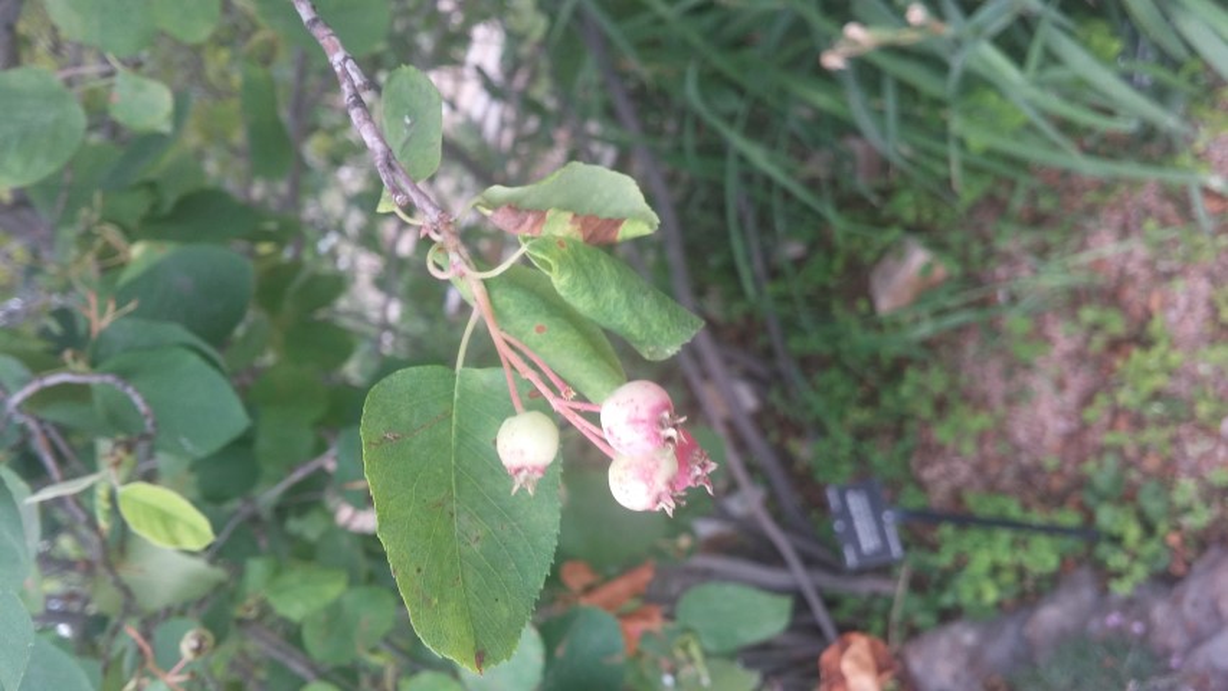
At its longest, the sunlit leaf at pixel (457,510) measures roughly 0.046 meters.
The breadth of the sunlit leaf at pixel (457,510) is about 0.028 meters.
